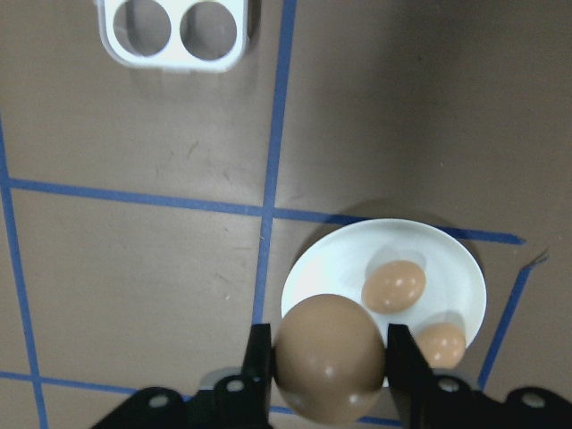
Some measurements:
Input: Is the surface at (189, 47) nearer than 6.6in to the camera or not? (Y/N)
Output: N
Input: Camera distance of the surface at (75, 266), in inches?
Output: Its depth is about 15.3in.
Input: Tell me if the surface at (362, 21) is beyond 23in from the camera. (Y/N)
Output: N
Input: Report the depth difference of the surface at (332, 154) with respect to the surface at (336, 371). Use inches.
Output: The gap is 7.7in.
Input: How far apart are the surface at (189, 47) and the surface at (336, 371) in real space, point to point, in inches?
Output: Approximately 10.4in.
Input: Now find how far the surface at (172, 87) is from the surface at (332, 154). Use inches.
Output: approx 5.3in
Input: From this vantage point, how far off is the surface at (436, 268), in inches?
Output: Approximately 14.3in.
